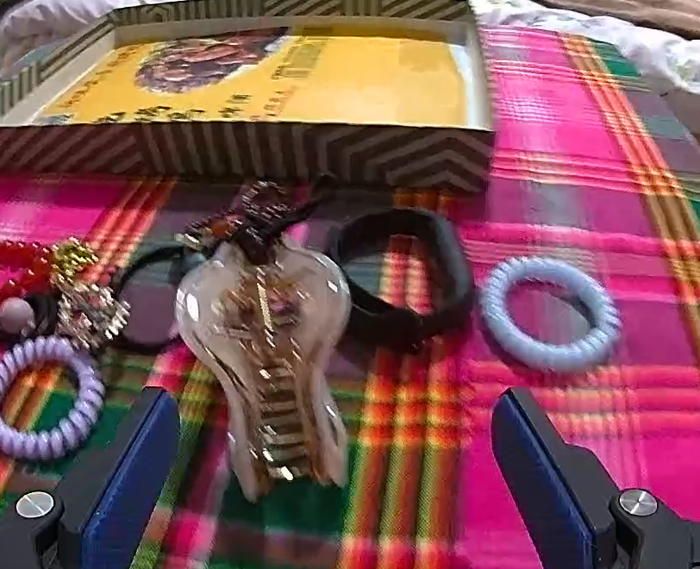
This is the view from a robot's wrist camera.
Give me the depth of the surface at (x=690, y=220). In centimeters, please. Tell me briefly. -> From the viewpoint of this photo, the surface at (x=690, y=220) is 23.4 centimeters away.
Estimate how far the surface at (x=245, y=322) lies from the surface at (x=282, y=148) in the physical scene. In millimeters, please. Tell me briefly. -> The real-world distance between the surface at (x=282, y=148) and the surface at (x=245, y=322) is approximately 123 millimeters.
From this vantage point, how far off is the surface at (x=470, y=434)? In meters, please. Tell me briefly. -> The surface at (x=470, y=434) lies at roughly 0.161 meters from the camera.
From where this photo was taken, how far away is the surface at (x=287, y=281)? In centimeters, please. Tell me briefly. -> Measured from the camera, the surface at (x=287, y=281) is 15.1 centimeters away.
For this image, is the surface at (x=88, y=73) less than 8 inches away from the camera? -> No.
